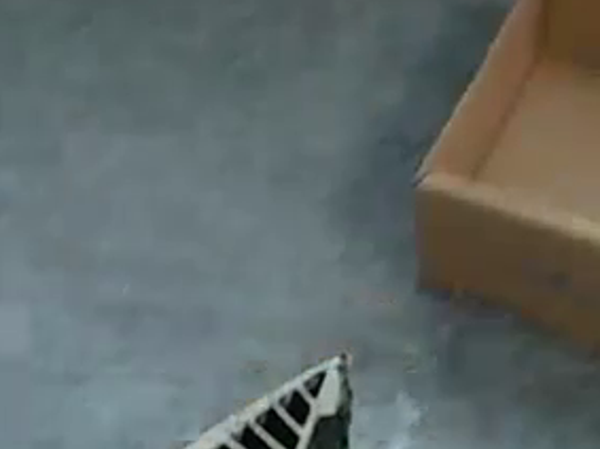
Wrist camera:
the spot at pixel (367,212) minus the spot at pixel (486,208) depth:
0.08 metres
the spot at pixel (437,30) minus the spot at pixel (66,447) depth:
0.14 metres
extra depth of the spot at pixel (94,11) over the spot at pixel (528,123):
0.07 metres
estimated 3D distance, the spot at pixel (210,100) to the spot at pixel (94,11):
0.09 metres
depth of the spot at pixel (210,100):
0.39 metres
